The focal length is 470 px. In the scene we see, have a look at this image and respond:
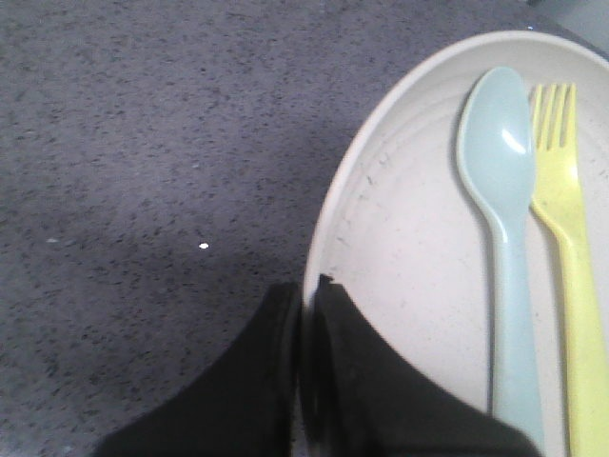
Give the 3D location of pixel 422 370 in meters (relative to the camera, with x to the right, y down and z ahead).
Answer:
(0.038, 0.053, 0.151)

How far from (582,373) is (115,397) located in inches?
8.24

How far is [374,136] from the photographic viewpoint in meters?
0.14

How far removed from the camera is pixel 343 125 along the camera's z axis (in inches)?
13.58

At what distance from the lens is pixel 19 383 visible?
219mm

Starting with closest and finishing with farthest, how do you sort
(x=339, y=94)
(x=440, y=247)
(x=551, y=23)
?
(x=440, y=247) < (x=339, y=94) < (x=551, y=23)

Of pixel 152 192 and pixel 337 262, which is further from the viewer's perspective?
pixel 152 192

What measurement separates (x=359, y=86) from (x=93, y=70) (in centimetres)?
18.7

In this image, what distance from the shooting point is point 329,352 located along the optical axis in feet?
0.29

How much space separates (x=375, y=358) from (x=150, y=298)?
0.20 m

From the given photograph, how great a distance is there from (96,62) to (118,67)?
0.040ft

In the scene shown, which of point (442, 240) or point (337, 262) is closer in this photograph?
point (337, 262)

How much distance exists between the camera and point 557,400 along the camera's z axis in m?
0.18

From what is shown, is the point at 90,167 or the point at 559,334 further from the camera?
the point at 90,167

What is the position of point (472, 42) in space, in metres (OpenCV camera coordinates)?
(0.054, -0.053, 0.151)

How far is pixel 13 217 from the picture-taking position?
0.788ft

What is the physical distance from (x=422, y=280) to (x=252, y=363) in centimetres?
9.2

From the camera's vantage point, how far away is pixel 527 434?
0.532ft

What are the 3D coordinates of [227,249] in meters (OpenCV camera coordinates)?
(-0.046, 0.025, 0.279)

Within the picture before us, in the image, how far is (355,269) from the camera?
0.14 m

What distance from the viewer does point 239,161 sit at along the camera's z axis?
301 millimetres

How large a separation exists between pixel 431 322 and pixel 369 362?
0.274 feet

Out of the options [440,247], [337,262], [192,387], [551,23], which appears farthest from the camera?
[551,23]
